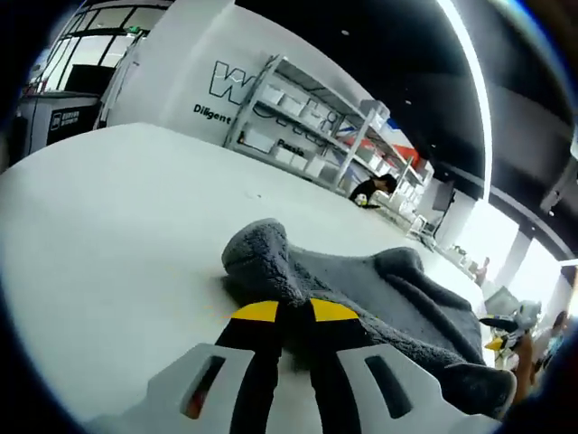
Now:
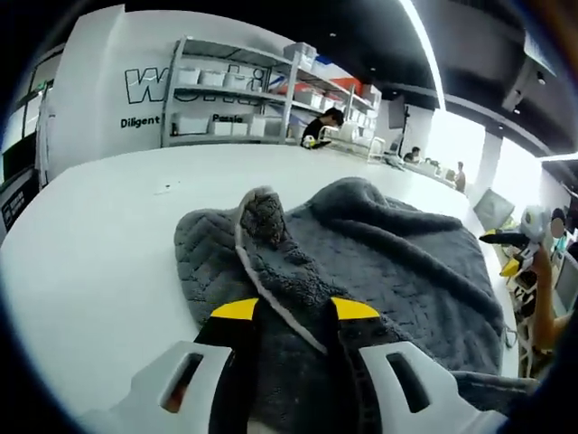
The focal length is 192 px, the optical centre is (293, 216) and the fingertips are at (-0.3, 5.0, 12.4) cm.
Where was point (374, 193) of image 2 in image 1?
[420, 263]
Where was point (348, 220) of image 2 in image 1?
[399, 277]
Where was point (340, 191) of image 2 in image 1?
[400, 255]
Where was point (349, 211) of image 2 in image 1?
[401, 271]
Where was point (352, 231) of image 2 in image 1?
[399, 286]
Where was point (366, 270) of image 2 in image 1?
[405, 313]
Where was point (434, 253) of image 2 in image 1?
[447, 320]
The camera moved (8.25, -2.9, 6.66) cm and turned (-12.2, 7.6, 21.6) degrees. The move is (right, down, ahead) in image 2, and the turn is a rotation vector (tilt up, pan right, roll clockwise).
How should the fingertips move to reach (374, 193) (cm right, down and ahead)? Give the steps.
In image 1: (420, 263)
Lens distortion: too large to triangulate
Estimated depth: about 24.9 cm
Right of the camera: about 11.3 cm
Down from the camera: about -3.2 cm
From the fingertips = (right, down, depth) - fingertips = (11.3, -3.2, 24.9) - (-0.3, 5.0, 12.4) = (11.6, -8.2, 12.5) cm
Is that point where the fingertips would close? no
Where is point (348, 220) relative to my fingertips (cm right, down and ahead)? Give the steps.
In image 1: (399, 277)
Lens distortion: too large to triangulate
Estimated depth: about 23.7 cm
Right of the camera: about 7.0 cm
Down from the camera: about 0.5 cm
From the fingertips = (right, down, depth) - fingertips = (7.0, 0.5, 23.7) - (-0.3, 5.0, 12.4) = (7.3, -4.5, 11.3) cm
Is that point where the fingertips would close? no
